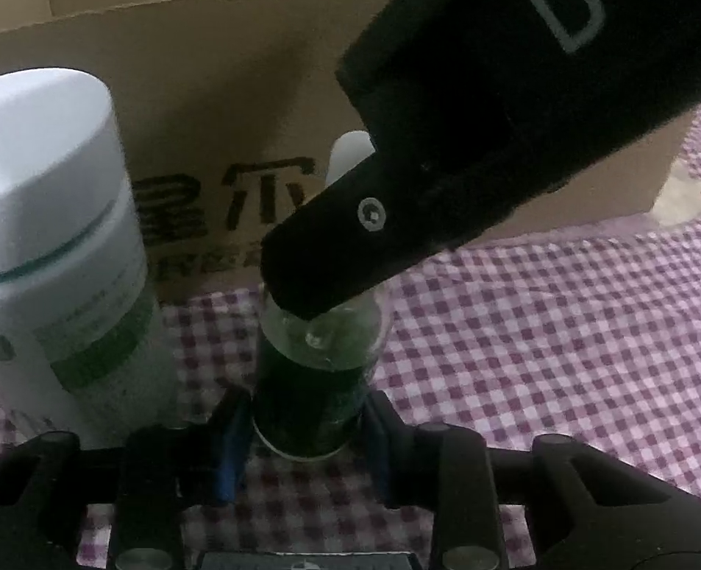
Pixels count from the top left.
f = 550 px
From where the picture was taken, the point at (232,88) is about 5.3 in away.
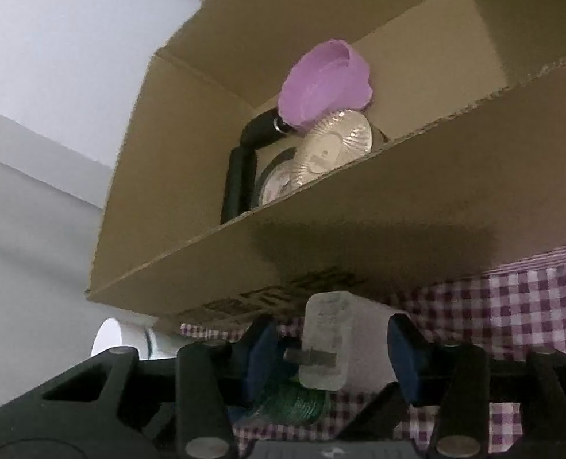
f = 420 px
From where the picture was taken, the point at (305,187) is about 4.3 in away.
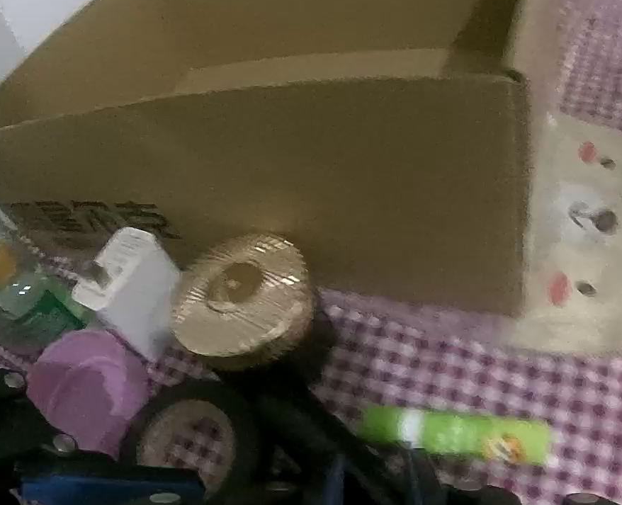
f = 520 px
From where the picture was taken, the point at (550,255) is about 7.7 in away.
